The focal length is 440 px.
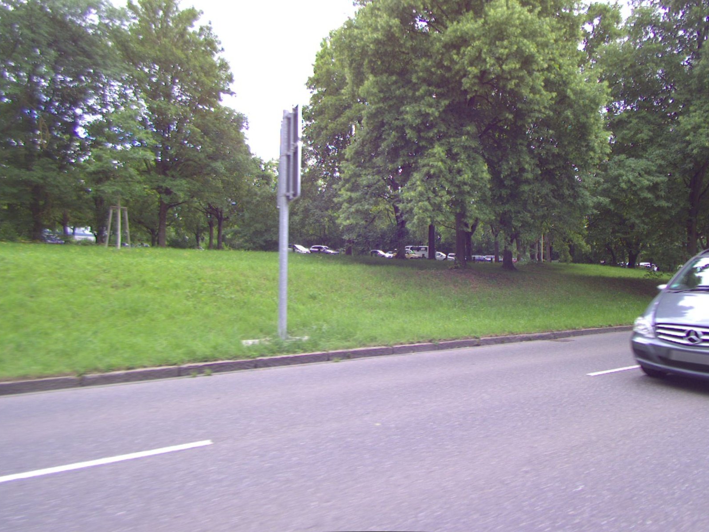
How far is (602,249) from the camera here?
4334cm

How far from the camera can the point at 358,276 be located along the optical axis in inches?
568

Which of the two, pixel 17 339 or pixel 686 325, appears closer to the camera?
pixel 686 325

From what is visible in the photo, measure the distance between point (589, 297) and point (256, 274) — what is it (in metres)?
13.0

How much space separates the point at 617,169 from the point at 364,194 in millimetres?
10442

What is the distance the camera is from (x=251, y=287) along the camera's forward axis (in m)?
12.2

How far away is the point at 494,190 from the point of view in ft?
52.3

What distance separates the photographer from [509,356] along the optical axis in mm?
7862

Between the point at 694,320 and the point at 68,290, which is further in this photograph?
the point at 68,290

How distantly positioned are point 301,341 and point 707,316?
6431 mm

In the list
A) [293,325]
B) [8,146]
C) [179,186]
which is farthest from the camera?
[8,146]

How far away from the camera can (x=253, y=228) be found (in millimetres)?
33730

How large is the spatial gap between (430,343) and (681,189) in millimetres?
17543

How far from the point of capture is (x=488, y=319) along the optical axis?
35.5ft

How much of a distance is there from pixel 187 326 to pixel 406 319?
4.96m

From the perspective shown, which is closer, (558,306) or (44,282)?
(44,282)

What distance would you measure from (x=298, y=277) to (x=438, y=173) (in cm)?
546

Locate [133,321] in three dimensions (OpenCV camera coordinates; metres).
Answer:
(-4.39, 1.06, 8.96)

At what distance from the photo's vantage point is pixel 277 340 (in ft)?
26.5

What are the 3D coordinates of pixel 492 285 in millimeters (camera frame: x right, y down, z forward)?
(5200, 716, 16188)

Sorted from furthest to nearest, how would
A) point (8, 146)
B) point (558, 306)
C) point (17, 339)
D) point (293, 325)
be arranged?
1. point (8, 146)
2. point (558, 306)
3. point (293, 325)
4. point (17, 339)

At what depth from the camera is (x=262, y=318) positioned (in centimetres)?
1009

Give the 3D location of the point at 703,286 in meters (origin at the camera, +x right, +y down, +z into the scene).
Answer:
(5.37, 0.30, 6.40)
